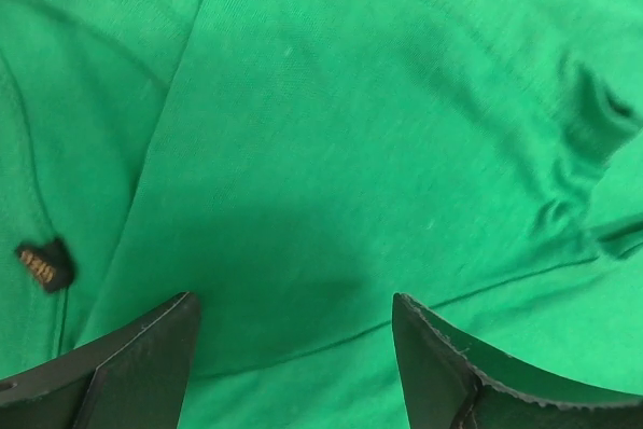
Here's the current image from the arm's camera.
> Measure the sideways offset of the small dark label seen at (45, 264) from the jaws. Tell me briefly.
7.7 cm left, approximately.
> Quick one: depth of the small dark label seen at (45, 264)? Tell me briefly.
About 13.0 cm.
